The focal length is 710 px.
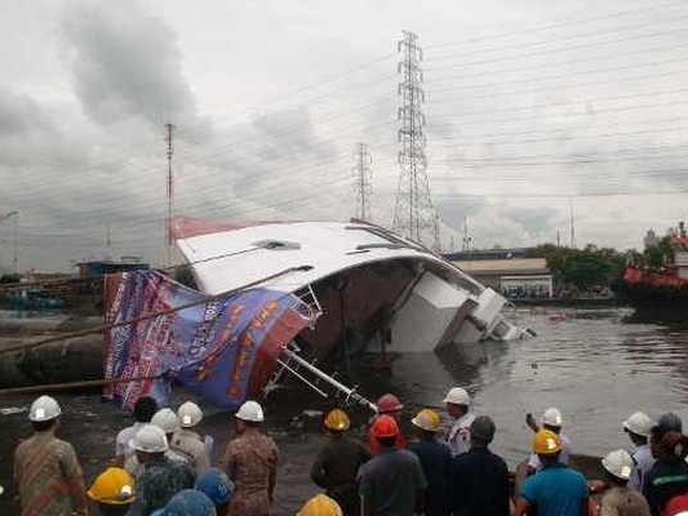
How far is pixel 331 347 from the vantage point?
21608 millimetres

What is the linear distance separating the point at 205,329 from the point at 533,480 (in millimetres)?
9415

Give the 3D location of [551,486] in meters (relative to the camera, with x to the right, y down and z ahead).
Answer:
(1.24, 1.37, 4.19)

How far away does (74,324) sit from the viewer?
26.7 metres

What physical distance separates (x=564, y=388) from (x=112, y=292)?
10915 mm

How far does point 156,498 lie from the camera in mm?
4409

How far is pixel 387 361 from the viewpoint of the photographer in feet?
72.2

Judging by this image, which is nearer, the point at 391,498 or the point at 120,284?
the point at 391,498

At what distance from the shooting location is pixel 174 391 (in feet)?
45.1

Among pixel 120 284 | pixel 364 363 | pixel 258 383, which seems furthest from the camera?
pixel 364 363

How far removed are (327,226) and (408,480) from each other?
769 inches

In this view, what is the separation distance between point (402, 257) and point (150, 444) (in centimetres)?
1492

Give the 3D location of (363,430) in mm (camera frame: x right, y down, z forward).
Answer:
(339, 3001, 12332)

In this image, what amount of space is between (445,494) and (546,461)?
36.4 inches

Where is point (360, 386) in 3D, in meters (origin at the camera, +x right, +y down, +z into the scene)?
(0.43, 3.26, 17.98)

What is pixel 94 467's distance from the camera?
1015 cm

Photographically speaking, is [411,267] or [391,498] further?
[411,267]

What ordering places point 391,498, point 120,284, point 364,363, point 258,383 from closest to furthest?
point 391,498 < point 258,383 < point 120,284 < point 364,363

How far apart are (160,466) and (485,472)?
212 centimetres

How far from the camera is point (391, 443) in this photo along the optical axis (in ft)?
15.6

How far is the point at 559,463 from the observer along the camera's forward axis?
4.37 meters

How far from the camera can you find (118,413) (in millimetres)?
14620
